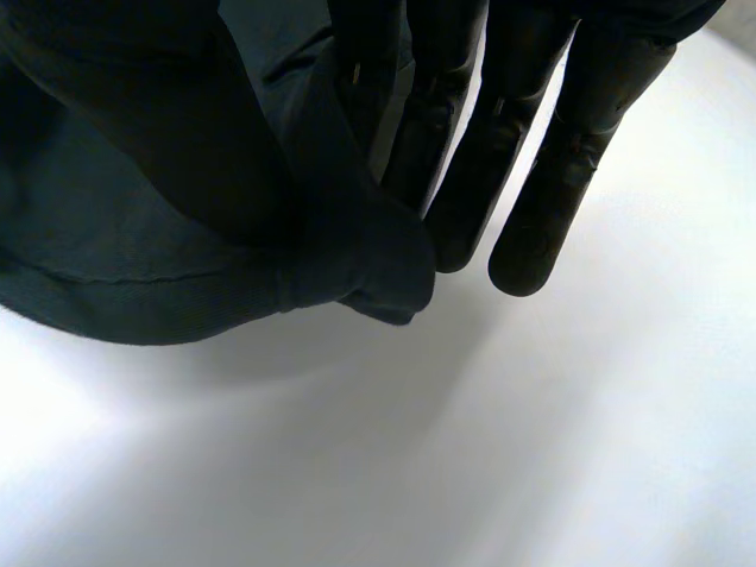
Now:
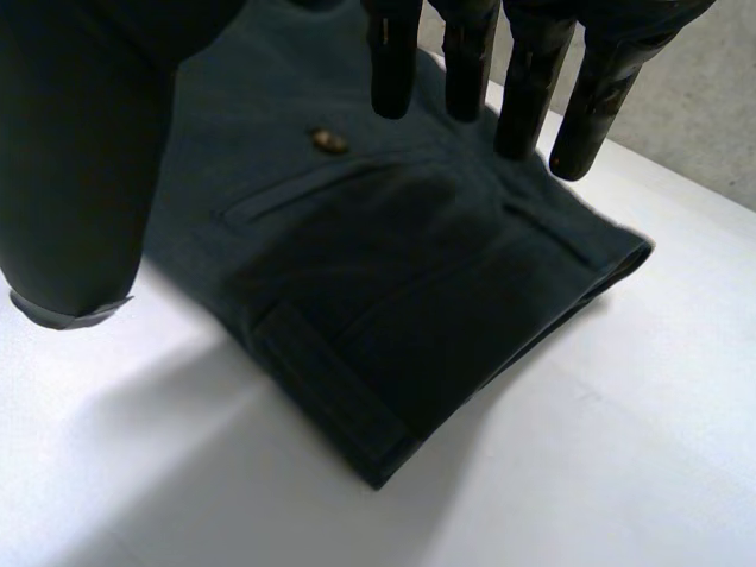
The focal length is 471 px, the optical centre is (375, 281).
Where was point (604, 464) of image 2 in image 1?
[541, 453]
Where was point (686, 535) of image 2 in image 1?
[595, 532]
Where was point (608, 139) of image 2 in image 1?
[753, 60]
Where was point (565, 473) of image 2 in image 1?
[494, 455]
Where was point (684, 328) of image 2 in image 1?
[716, 323]
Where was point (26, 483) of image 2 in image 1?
[32, 388]
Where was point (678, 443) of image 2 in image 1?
[636, 446]
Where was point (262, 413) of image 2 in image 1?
[224, 357]
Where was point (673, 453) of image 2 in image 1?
[625, 455]
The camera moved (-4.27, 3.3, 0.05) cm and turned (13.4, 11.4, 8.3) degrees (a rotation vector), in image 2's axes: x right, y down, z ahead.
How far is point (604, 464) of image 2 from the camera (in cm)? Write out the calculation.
Match in image 1: (541, 453)
Lens distortion: small
Without the rotation = (541, 453) rotated by (-13.4, -11.4, -8.3) degrees = (486, 555)
Shift in x = 486 - 604 = -118 px
Pixels from centre = 486 - 375 = 111 px
Depth = (focal length * move right - pixels from centre * move ahead) / shift = (471 * (-4.27) - 111 * 0.05) / (-118) = (-2011.17 - 5.55) / (-118) = -2016.72 / (-118) = 17.1 cm
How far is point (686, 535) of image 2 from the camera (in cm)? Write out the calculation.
Match in image 1: (595, 532)
Lens distortion: small
Without the rotation = (595, 532) rotated by (-13.4, -11.4, -8.3) degrees = (557, 633)
Shift in x = 557 - 686 = -129 px
Pixels from centre = 557 - 375 = 182 px
Depth = (focal length * move right - pixels from centre * move ahead) / shift = (471 * (-4.27) - 182 * 0.05) / (-129) = (-2011.17 - 9.1) / (-129) = -2020.27 / (-129) = 15.7 cm
